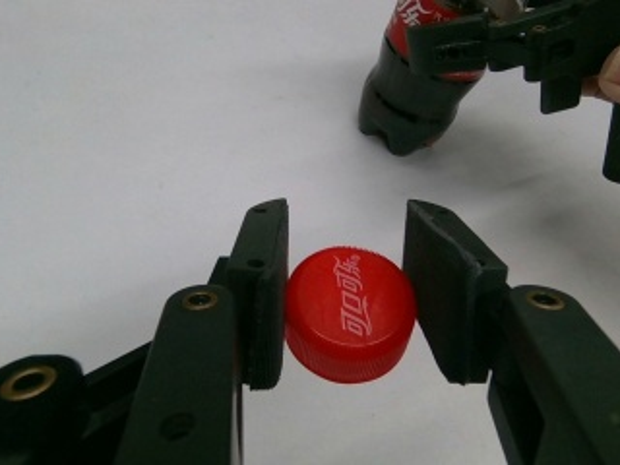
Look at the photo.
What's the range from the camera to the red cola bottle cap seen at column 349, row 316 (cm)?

9 centimetres, roughly.

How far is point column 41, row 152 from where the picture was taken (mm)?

Roughly 217 millimetres from the viewpoint.

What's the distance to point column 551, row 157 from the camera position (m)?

That's 0.31 metres.

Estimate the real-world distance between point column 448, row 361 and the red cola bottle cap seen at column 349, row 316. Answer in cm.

About 2 centimetres.

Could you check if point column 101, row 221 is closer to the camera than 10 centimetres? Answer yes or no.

no

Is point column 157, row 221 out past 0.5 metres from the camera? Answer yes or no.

no

